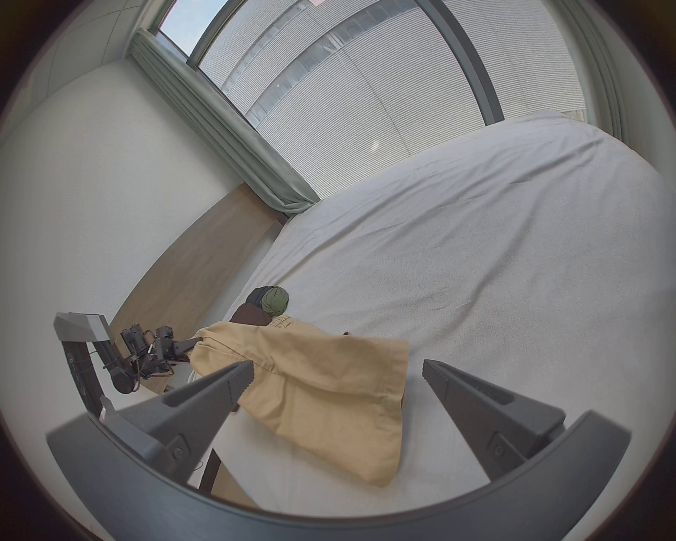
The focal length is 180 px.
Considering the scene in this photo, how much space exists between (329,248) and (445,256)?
0.422 meters

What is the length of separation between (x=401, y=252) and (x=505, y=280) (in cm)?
23.9

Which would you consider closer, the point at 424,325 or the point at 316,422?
the point at 316,422

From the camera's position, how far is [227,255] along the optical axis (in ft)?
3.428

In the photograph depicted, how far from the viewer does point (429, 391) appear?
209 millimetres

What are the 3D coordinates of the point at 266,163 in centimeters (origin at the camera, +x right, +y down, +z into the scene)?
(-49.8, -74.8, 111.5)

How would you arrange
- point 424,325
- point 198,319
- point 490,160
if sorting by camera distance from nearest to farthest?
point 424,325, point 490,160, point 198,319

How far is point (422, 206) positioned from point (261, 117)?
1.288 meters

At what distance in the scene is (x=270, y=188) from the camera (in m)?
1.242

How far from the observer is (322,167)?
3.987 feet

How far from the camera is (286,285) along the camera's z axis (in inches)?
27.22

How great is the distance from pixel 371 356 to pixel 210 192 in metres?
1.420

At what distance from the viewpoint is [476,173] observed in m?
0.441

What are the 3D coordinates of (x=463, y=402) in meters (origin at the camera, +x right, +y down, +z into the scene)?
(0.053, 0.056, 0.057)

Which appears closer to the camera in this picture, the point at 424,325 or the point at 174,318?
the point at 424,325

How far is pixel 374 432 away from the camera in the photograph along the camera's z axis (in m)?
0.170

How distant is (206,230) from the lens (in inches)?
38.02

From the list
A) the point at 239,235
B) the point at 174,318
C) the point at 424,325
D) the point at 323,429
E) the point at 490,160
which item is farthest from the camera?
the point at 239,235

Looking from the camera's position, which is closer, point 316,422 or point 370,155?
point 316,422

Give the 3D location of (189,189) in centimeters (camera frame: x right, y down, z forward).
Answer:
(-98.5, -53.9, 94.4)

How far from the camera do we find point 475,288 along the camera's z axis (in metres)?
0.258

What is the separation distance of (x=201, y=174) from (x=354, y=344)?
58.68 inches

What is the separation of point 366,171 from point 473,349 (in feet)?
4.118
